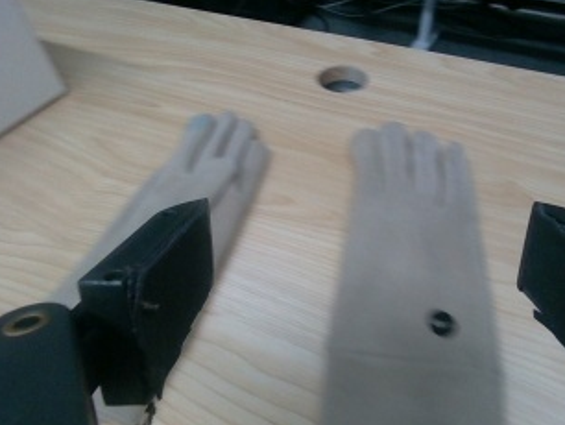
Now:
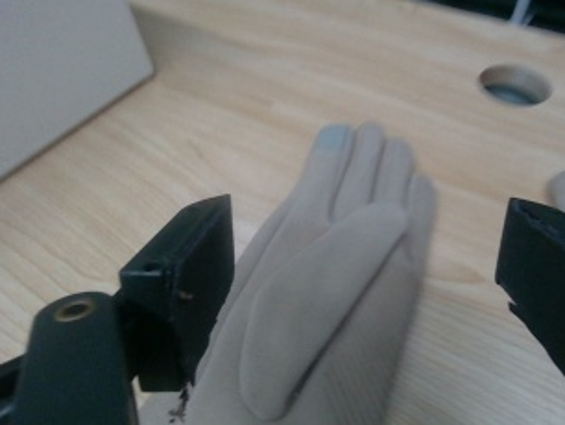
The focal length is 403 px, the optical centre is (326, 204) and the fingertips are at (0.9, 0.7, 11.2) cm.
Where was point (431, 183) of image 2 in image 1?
[266, 147]
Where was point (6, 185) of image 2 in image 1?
out of view
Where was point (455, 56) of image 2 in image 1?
[302, 63]
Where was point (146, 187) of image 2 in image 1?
[58, 169]
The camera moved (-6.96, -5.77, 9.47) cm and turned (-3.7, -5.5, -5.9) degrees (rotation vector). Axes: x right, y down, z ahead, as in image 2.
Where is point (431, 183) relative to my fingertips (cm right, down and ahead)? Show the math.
In image 1: (266, 147)
Lens distortion: small
Corrected for the turn = (266, 147) rotated by (3.7, 5.5, 5.9) degrees = (312, 117)
Shift in x = 312 - 431 = -119 px
Pixels from centre = 312 - 326 = -14 px
Depth = (focal length * move right - pixels from centre * move ahead) / shift = (403 * (-6.96) - (-14) * 9.47) / (-119) = (-2804.88 - (-132.58)) / (-119) = -2672.3 / (-119) = 22.5 cm
Right of the camera = (x - centre x) * depth / focal length = (431 - 326) * 22.5 / 403 = 5.9 cm
Down from the camera = (y - centre y) * depth / focal length = (183 - 204) * 22.5 / 403 = -1.2 cm
Offset = (right, down, depth) - fingertips = (5.9, -1.2, 22.5) - (0.9, 0.7, 11.2) = (5.0, -1.9, 11.3) cm
Would the fingertips close on that exact spot? no
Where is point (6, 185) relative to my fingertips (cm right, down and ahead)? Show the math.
In image 1: out of view, so can't triangulate
Depth by eye ≈ 23.5 cm
Right of the camera ≈ -18.9 cm
Down from the camera ≈ -1.1 cm
Offset = (right, down, depth) - fingertips = (-18.9, -1.1, 23.5) - (0.9, 0.7, 11.2) = (-19.8, -1.8, 12.3) cm
Would the fingertips close on that exact spot? no
